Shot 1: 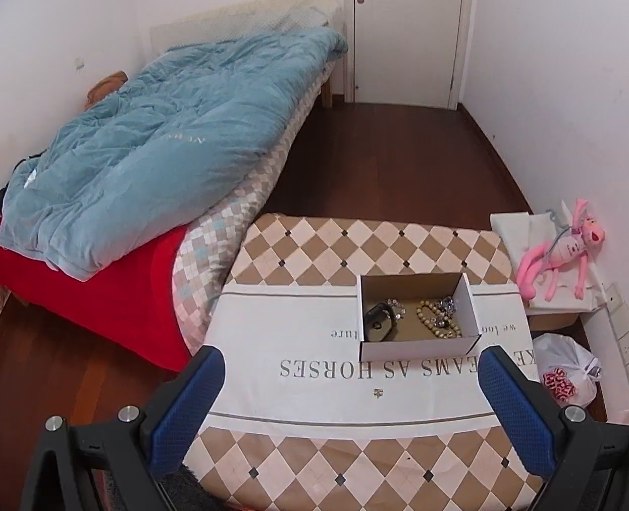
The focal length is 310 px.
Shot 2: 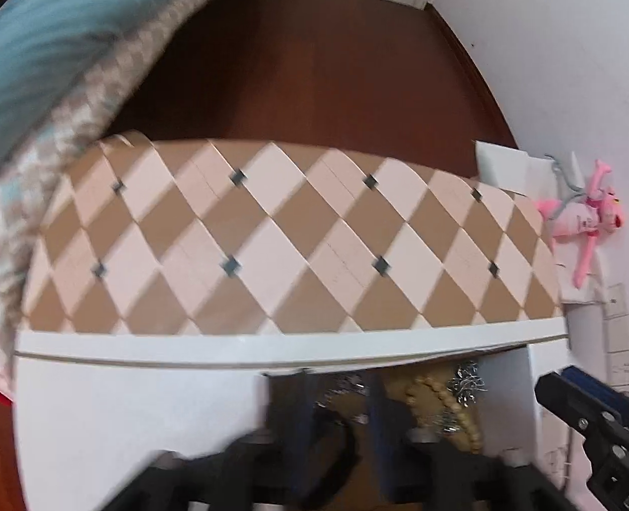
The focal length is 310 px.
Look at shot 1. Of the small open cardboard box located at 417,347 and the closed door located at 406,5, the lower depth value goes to the small open cardboard box.
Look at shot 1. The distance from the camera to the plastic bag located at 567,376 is 59.3 centimetres.
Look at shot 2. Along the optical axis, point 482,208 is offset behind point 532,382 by 13.7 centimetres.
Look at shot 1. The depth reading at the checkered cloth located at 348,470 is 34.8 centimetres.
